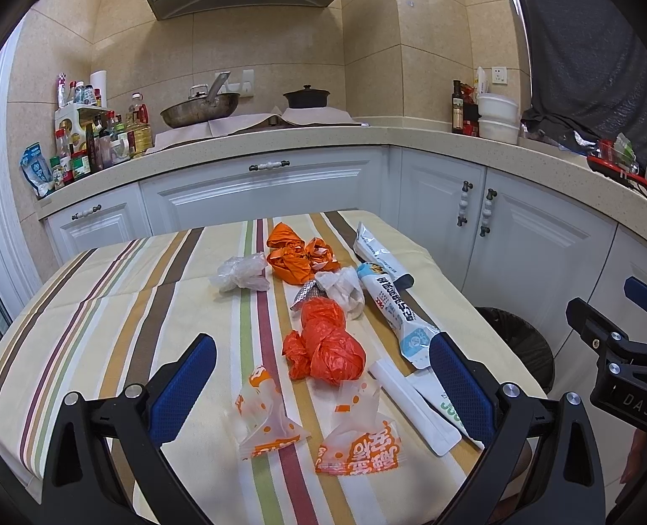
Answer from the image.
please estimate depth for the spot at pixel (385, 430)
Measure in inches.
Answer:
5.5
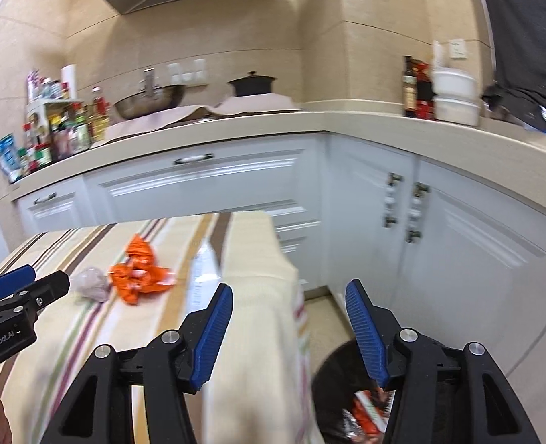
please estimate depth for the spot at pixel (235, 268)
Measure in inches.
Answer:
12.0
